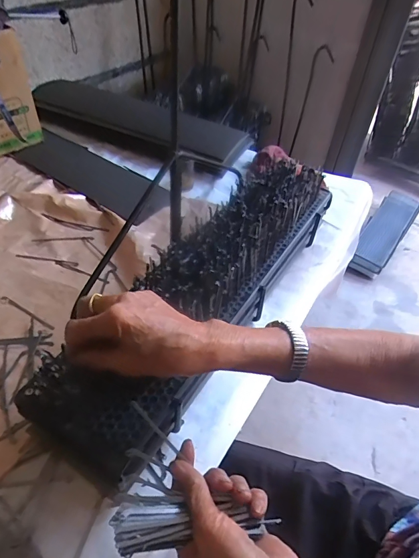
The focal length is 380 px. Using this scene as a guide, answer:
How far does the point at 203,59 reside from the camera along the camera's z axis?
1368mm

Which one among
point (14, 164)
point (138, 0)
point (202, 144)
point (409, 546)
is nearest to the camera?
point (409, 546)

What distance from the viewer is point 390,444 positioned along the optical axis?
42.38 inches

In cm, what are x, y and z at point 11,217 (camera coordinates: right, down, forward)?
(-38.3, -11.8, 73.8)

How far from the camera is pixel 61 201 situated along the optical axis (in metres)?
0.773

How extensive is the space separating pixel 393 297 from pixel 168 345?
63.57 inches

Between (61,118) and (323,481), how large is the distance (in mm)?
1068

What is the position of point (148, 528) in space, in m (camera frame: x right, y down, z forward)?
(-0.047, 0.192, 0.295)

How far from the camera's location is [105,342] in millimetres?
327

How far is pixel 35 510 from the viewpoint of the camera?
0.406m

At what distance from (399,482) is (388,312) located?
2.130ft

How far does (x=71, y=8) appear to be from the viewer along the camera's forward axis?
4.169 feet

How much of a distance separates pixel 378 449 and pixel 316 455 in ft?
0.565

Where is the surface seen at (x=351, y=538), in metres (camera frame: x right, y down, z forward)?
(0.157, 0.286, 0.423)

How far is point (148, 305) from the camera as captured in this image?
33.9cm

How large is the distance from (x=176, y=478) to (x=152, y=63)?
1.644m

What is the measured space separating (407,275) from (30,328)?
165.4 centimetres

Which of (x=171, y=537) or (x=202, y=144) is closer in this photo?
(x=171, y=537)

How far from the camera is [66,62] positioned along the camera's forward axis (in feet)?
4.582

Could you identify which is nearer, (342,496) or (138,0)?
(342,496)

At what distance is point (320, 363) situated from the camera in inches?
14.78

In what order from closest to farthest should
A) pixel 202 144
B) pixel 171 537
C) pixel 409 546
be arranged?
pixel 171 537 < pixel 409 546 < pixel 202 144

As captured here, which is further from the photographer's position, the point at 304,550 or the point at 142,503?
the point at 304,550
